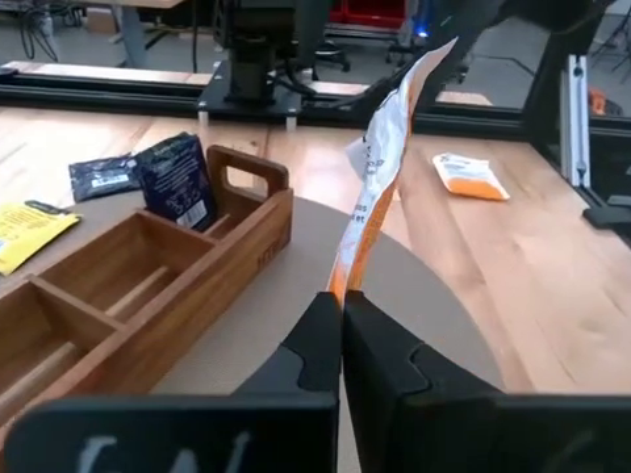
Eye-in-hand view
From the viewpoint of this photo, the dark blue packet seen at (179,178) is 293 mm away.
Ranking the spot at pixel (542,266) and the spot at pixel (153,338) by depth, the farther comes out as the spot at pixel (542,266).
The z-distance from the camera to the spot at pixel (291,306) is 284 mm.
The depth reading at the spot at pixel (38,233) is 314 mm.
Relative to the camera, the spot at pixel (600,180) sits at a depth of 570 mm.
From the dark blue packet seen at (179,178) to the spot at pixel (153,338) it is 123 mm.
